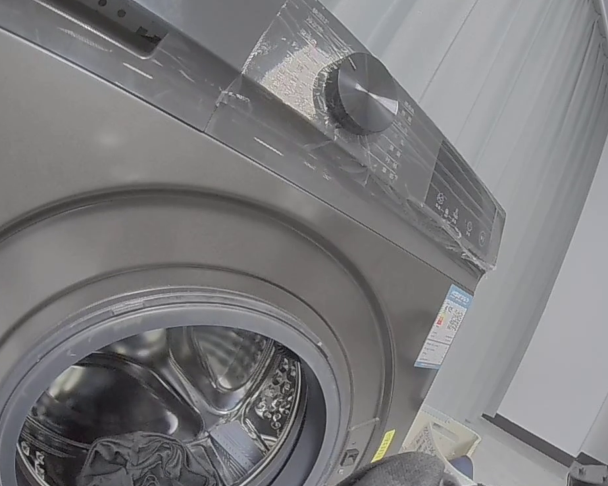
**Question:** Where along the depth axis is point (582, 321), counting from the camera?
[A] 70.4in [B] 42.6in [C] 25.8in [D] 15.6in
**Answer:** A

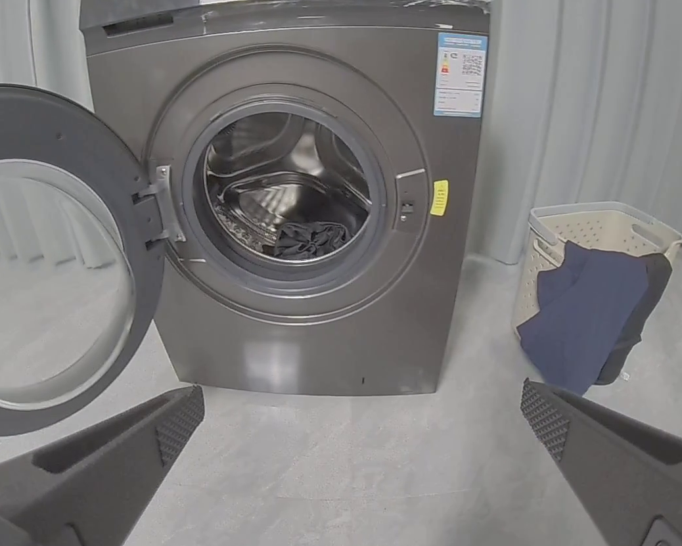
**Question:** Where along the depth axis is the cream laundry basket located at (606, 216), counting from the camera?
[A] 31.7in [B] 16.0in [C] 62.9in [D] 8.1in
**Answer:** A

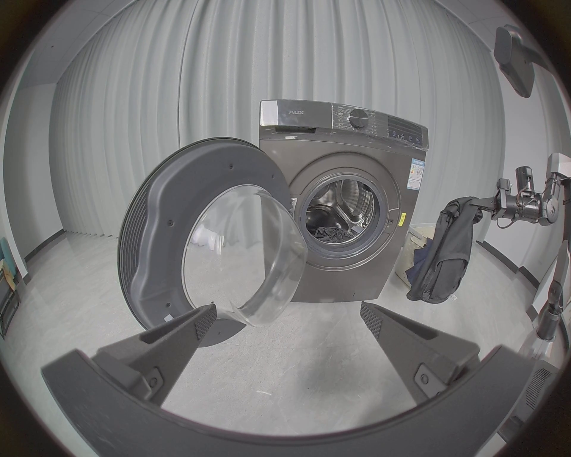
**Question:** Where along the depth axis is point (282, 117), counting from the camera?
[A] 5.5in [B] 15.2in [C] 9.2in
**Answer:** B

